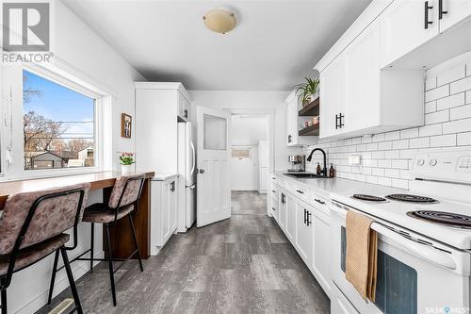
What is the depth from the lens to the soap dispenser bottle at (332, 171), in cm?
271.9
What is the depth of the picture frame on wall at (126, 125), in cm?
289.1
